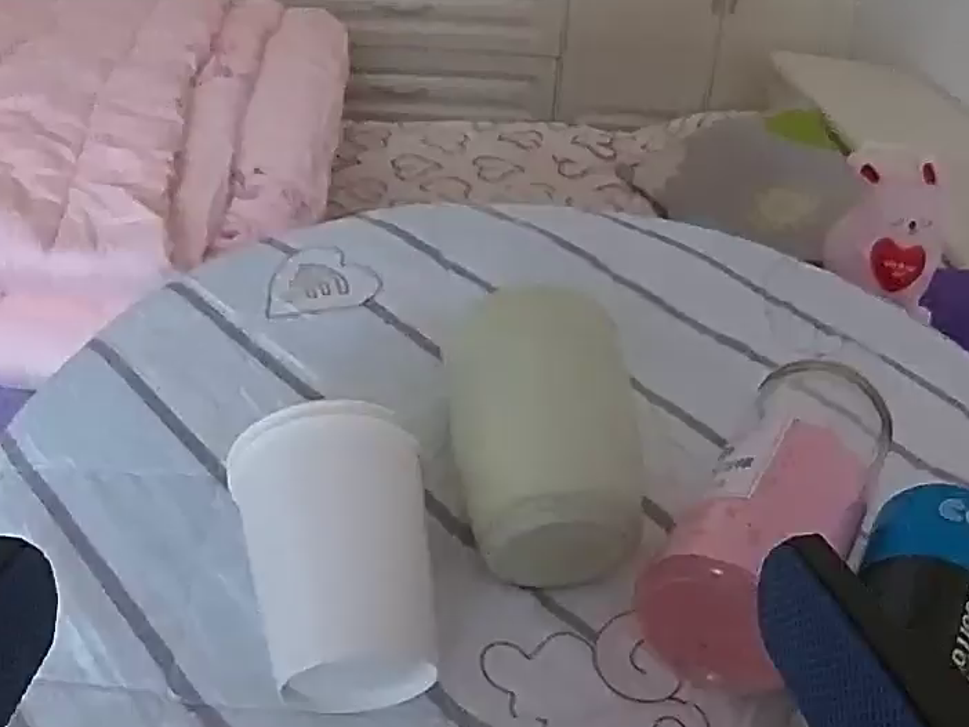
1. If you cut the picture in two and binned the half without the white cup, which half, right or left, did you bin?
A. right
B. left
A. right
2. Right or left: which direction should I push the white cup to widen its gap from the photo's centre line?
A. right
B. left
B. left
